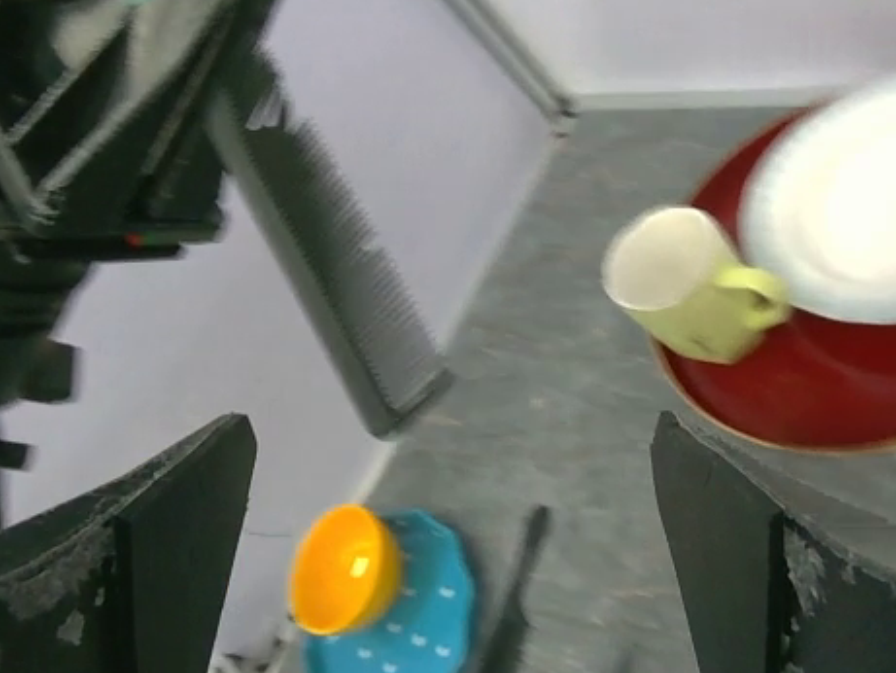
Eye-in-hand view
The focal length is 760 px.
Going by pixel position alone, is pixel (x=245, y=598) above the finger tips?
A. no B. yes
A. no
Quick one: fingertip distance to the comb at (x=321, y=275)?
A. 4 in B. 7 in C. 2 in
C. 2 in
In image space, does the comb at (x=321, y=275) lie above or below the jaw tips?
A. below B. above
B. above
